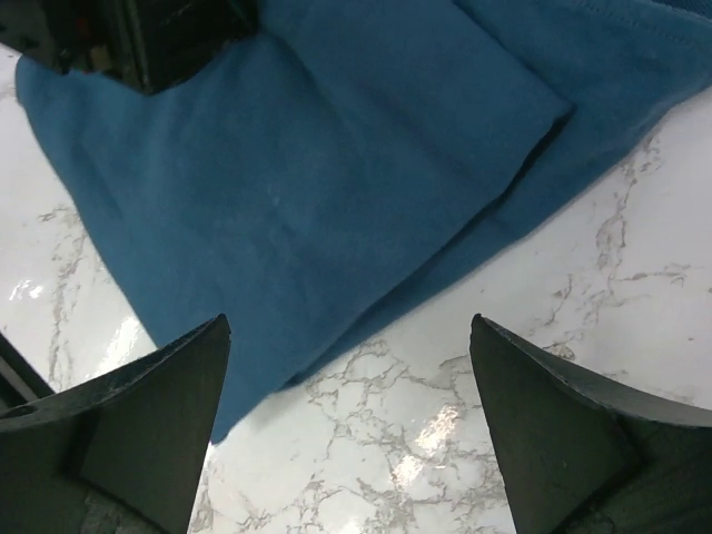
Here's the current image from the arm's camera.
**Question:** how much farther is point (372, 503) compared to point (474, 29)
Tell me briefly.
**Answer:** By about 41 mm.

**Question:** How far does point (576, 229) lie from the point of view of this shot? Tell me briefly.
**Answer:** Somewhere near 185 mm.

**Question:** depth of point (136, 256)
Answer in a sentence.
**Answer:** I'd estimate 254 mm.

**Question:** Depth estimate for point (527, 253), please. Answer in a sentence.
**Answer:** Point (527, 253) sits about 192 mm away.

**Question:** What's the 3D distance point (527, 253) to point (266, 66)? Tell me briefly.
**Answer:** Around 156 mm, point to point.

**Question:** How far does point (372, 503) sit from point (576, 229)? Tell me briefly.
**Answer:** Approximately 167 mm.

